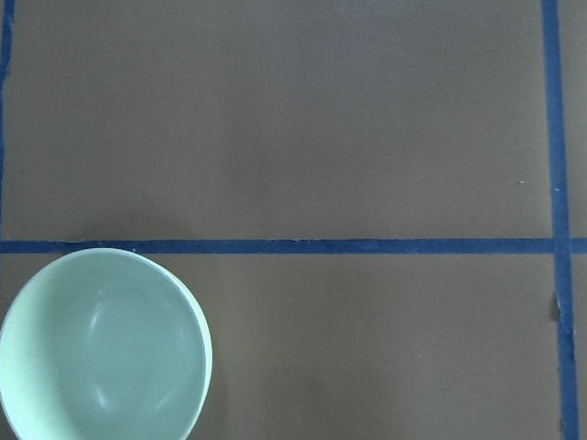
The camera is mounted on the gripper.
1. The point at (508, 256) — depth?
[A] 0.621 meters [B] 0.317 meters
[B]
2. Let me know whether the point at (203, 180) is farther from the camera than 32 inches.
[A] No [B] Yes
[A]
